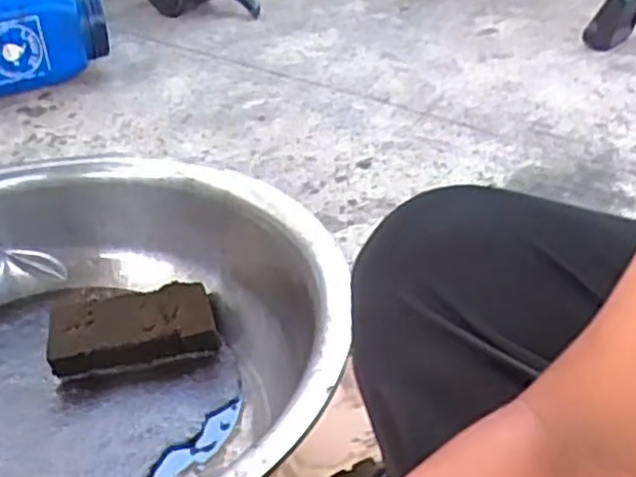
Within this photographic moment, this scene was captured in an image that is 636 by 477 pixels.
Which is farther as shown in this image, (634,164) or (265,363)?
(634,164)

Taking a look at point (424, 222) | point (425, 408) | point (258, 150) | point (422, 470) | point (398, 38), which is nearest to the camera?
point (422, 470)

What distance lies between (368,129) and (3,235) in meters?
0.552

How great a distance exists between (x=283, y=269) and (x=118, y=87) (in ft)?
2.388

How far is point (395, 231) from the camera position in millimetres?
456

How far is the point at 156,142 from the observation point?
1078mm

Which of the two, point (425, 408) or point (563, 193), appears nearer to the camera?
point (425, 408)

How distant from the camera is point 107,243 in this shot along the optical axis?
752 millimetres

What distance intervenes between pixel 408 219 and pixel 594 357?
16.5cm

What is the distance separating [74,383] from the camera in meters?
0.652

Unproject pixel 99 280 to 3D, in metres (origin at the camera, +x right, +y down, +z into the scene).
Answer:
(-0.237, 0.046, 0.769)

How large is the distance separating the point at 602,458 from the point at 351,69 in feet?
3.355

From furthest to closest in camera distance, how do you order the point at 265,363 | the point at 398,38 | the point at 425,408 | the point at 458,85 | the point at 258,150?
the point at 398,38
the point at 458,85
the point at 258,150
the point at 265,363
the point at 425,408

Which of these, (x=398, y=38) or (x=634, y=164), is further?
(x=398, y=38)

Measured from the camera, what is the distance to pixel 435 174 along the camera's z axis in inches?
38.15

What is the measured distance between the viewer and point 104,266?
761mm

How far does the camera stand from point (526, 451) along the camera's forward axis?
31.9cm

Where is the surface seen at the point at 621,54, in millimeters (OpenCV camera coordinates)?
(444, -276, 1243)

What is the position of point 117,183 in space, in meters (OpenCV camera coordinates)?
(-0.210, -0.058, 0.747)

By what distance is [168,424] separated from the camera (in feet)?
2.030

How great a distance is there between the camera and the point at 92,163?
0.745 metres

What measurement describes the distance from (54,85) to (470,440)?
1.073 meters

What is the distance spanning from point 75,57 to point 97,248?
586 mm
